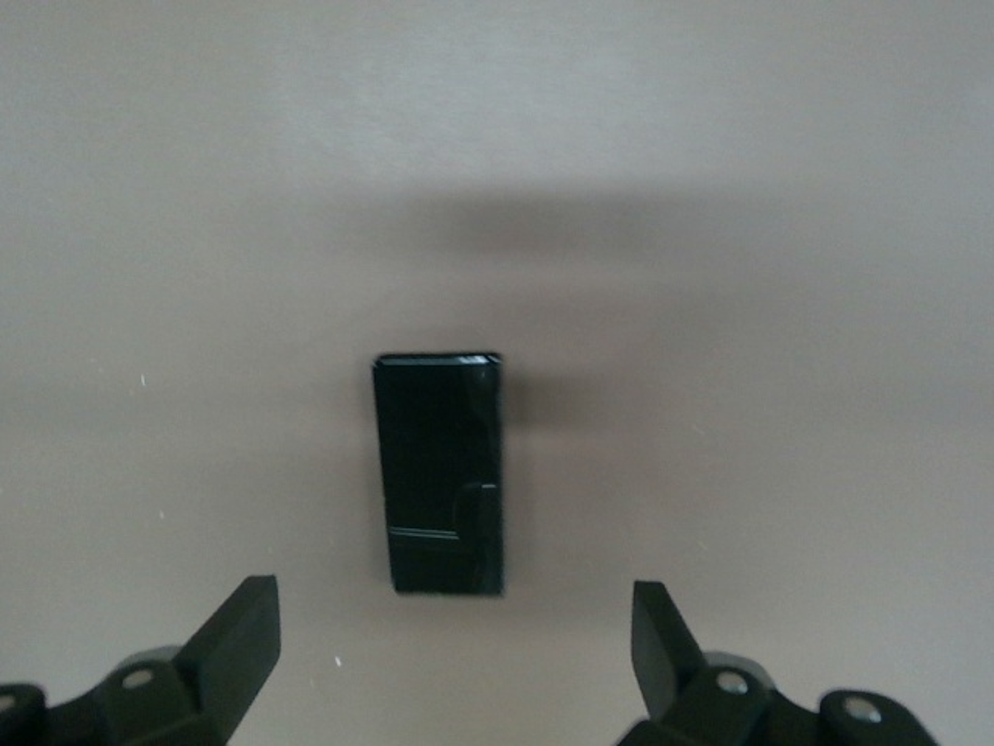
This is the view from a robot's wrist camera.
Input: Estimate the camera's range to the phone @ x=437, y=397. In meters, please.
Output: The depth is 0.34m.
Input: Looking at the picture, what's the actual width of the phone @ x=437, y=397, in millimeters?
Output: That'd be about 70mm.
